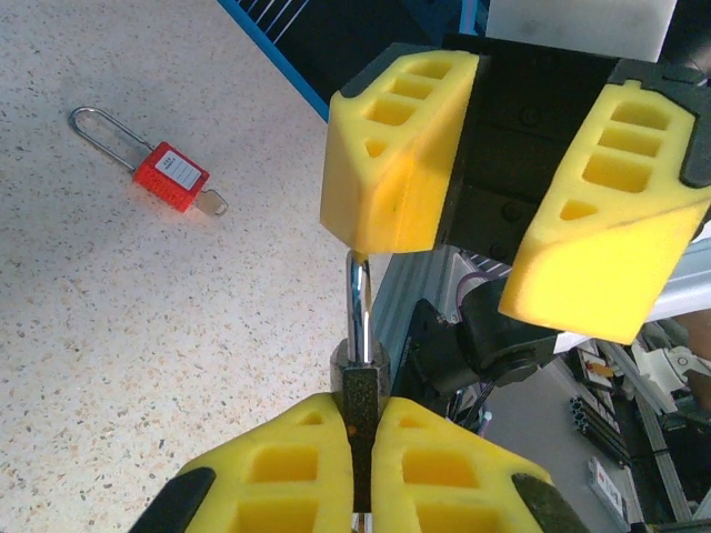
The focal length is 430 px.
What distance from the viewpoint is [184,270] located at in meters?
0.32

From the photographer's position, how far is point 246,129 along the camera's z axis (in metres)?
0.47

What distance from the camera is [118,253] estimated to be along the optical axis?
29.1cm

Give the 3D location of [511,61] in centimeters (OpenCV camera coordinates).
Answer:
(4.6, -6.0, 12.6)

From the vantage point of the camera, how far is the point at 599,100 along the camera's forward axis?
3.80 inches

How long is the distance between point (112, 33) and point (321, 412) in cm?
45.2

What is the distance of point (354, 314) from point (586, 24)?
115 millimetres

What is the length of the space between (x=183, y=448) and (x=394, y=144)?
24.4 cm

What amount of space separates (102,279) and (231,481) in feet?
0.85

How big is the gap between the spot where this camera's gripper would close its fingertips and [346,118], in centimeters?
6.7

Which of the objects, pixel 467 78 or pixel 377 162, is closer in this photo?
pixel 377 162

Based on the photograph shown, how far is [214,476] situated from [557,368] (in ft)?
2.76

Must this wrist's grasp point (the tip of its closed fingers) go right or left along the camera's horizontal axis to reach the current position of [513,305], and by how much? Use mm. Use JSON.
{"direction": "right", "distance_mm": 25}

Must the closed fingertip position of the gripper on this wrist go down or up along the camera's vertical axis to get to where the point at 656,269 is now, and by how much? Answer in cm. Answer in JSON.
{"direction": "up", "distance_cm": 3.4}

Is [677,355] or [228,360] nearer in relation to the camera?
[228,360]

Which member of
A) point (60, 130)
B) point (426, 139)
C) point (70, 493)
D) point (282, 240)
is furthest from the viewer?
point (282, 240)

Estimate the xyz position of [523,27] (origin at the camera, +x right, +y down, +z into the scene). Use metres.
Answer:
(0.053, -0.076, 0.136)

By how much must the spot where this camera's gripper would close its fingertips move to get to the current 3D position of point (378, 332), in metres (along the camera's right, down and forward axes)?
(0.023, 0.036, 0.360)

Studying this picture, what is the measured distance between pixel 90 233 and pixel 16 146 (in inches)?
2.86

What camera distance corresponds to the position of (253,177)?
43.8 cm

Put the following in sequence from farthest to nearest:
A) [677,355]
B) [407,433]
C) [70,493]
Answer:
[677,355], [70,493], [407,433]

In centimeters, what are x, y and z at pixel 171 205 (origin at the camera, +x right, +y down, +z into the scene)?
(-14.6, -4.8, 34.3)

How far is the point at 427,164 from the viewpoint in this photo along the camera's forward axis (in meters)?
0.10

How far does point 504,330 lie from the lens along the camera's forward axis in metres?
0.38

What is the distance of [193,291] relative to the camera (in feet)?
1.04

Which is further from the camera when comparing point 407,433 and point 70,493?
point 70,493

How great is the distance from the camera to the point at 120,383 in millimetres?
251
